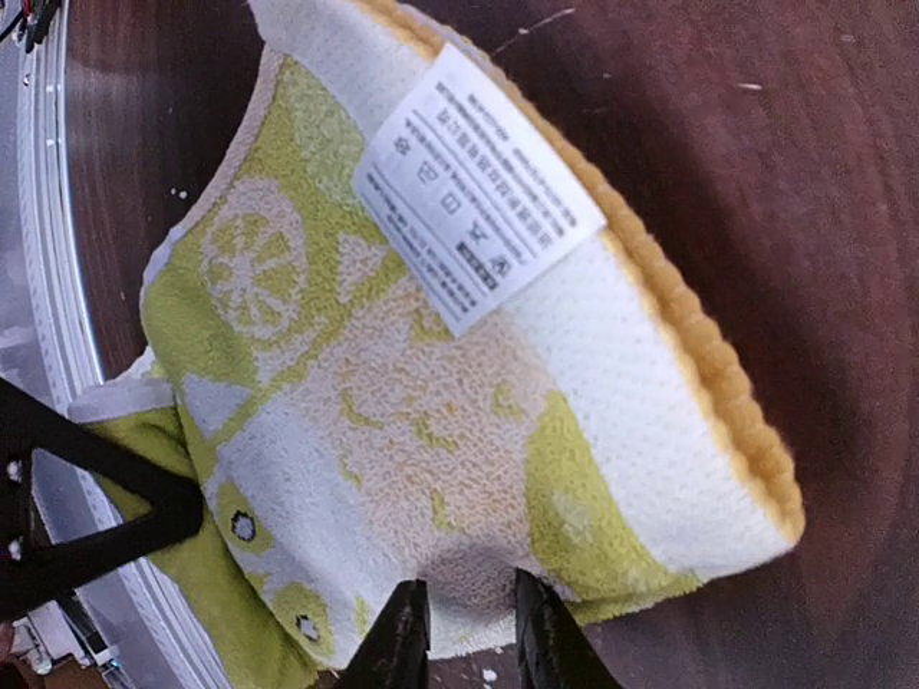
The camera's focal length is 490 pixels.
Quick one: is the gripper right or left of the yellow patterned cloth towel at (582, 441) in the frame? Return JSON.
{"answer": "left"}

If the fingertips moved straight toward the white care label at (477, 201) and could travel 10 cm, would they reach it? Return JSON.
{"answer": true}

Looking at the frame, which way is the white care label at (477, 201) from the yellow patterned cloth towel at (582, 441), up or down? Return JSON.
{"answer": "up"}

